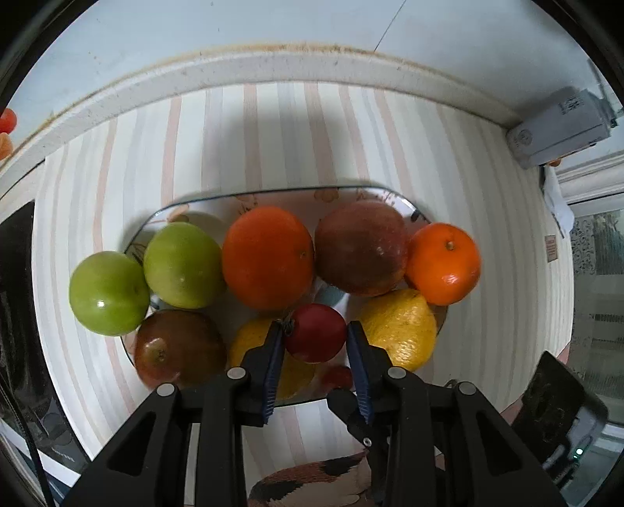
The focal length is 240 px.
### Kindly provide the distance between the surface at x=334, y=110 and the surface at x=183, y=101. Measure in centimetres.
15.8

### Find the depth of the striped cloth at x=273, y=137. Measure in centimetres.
19.3

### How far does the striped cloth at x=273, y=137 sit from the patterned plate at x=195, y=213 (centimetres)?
10.0

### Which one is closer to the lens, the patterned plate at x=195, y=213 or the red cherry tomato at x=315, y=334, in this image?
red cherry tomato

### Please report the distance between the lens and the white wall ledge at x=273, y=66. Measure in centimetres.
17.3

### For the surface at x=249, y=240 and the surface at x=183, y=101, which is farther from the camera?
surface at x=183, y=101

